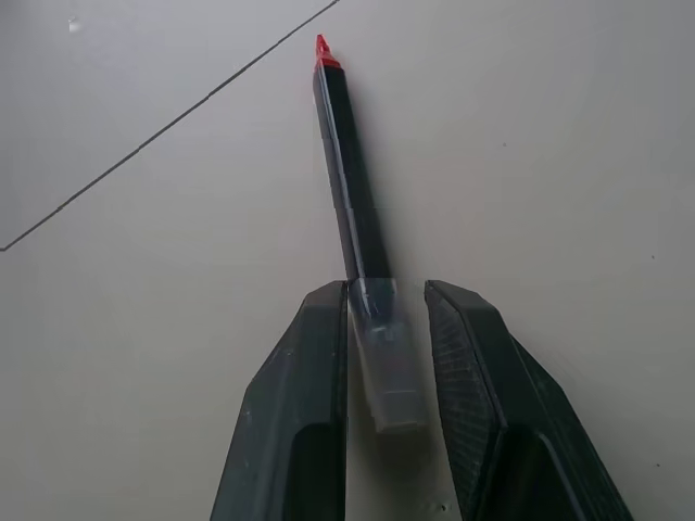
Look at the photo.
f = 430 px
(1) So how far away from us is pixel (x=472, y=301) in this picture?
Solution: Somewhere near 8.0 centimetres.
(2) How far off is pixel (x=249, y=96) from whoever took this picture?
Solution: Somewhere near 14.1 centimetres.
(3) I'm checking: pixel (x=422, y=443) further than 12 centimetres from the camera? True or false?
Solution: false
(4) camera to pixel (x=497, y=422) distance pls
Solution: Depth: 5.9 centimetres.
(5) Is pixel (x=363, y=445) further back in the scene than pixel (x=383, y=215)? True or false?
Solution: false
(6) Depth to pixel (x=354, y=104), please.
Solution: I'd say 13.4 centimetres.
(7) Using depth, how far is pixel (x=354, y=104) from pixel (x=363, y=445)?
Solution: They're about 9.8 centimetres apart.
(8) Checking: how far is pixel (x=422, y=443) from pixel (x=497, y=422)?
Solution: Estimated: 3.7 centimetres.
